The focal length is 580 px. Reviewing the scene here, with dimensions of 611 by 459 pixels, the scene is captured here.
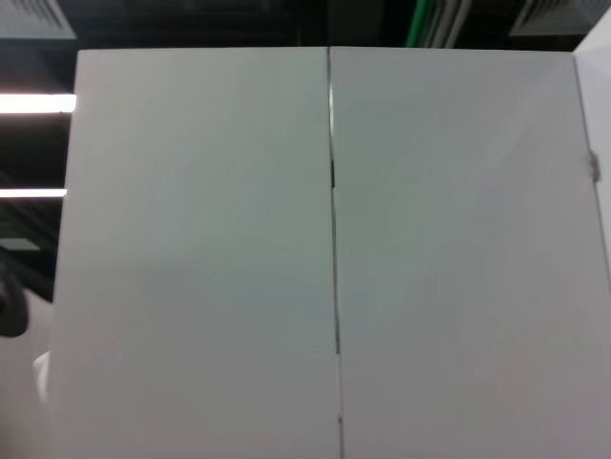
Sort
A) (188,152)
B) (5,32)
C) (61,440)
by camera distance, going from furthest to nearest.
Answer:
(5,32) > (188,152) > (61,440)

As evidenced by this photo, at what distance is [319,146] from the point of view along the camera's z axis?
2.842ft

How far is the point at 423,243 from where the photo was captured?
2.735 ft

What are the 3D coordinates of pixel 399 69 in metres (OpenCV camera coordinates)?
(0.138, -0.254, 0.913)

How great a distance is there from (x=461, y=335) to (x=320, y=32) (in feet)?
9.701

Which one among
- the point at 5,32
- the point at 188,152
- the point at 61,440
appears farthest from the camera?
the point at 5,32

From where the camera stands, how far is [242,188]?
842 millimetres

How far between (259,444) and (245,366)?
9.8 cm

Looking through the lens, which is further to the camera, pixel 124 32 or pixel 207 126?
pixel 124 32

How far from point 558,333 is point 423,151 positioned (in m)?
0.322

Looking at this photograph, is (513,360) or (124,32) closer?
(513,360)

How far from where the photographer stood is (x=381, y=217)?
84.0 cm

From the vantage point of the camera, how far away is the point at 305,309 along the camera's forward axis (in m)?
0.796

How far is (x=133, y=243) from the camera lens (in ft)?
2.672

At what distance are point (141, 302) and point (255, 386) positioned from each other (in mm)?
193

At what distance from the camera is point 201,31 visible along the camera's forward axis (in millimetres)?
3405

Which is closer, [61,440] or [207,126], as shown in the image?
[61,440]

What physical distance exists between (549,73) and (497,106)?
0.111 meters

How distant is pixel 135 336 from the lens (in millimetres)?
779

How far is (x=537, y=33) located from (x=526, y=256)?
3211mm

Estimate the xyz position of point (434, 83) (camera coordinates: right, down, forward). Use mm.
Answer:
(192, -230, 910)

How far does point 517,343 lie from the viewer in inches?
31.76

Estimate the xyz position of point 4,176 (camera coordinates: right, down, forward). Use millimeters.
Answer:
(-2302, -407, 4371)
